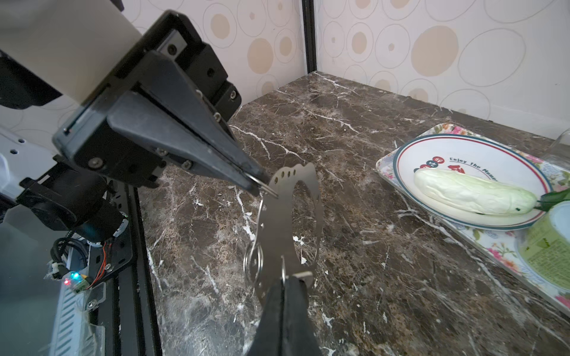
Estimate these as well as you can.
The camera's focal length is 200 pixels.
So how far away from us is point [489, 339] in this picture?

The distance from the camera to point [489, 339] is 20.7 centimetres.

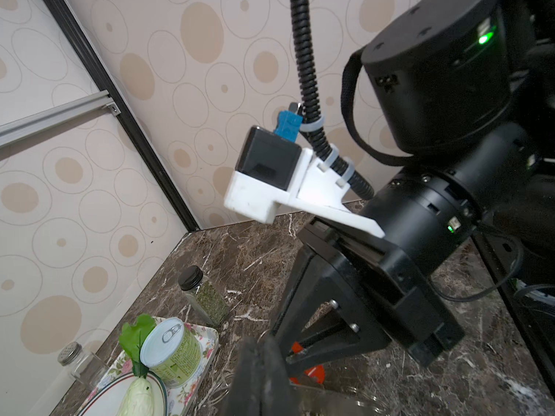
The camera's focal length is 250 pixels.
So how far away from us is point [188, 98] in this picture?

The distance from the camera to point [188, 98] is 62.1 centimetres.

